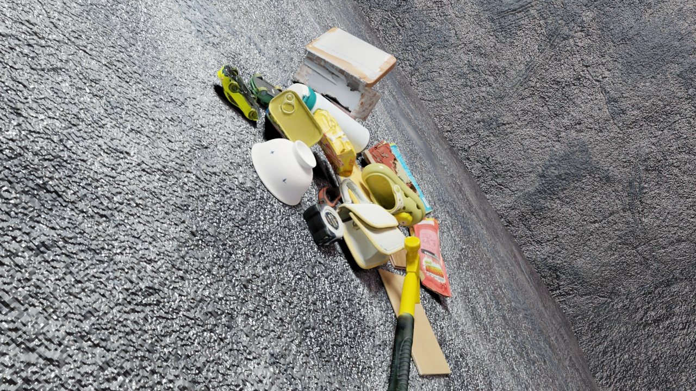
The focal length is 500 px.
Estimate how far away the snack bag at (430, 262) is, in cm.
121.3
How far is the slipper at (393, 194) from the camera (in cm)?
111.4
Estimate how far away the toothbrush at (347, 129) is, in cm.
125.7
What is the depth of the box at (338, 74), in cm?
114.0
